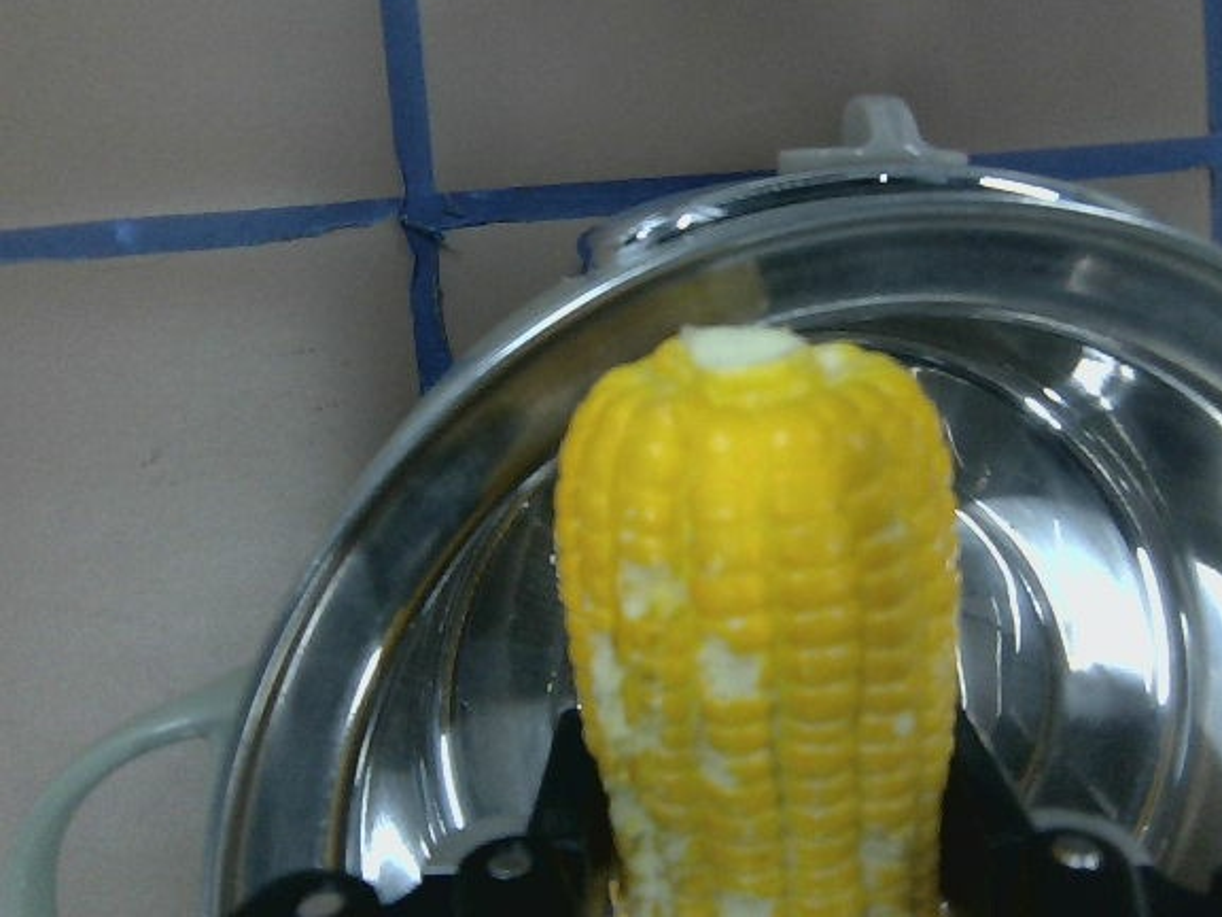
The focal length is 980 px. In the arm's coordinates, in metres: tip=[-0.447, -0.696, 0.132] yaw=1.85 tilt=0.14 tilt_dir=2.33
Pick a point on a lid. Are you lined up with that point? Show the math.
Lid: at (1100, 663)
Going straight down, the gripper lands at: (761, 764)
Error right in the picture ≈ 0.109 m
Error up in the picture ≈ -0.016 m (measured in the arm's xy plane; from this camera angle, the point appears above the landing spot)
Picture right, in the arm's axes = (cos(yaw), sin(yaw)) = (cos(1.85), sin(1.85)) = (-0.276, 0.961)
Picture up, in the arm's axes = (-sin(yaw), cos(yaw)) = (-0.961, -0.276)
Move = error right * picture right + error up * picture up = 0.109 * (-0.276, 0.961) + (-0.016) * (-0.961, -0.276) = (-0.015, 0.109) m
Target = tip + move = (-0.447, -0.696) + (-0.015, 0.109) = (-0.462, -0.587) m
Distance to move = sqrt((-0.015)^2 + 0.109^2) = 0.110 m
Lined up (within 0.02 m)? 0.110 >= 0.02, so no
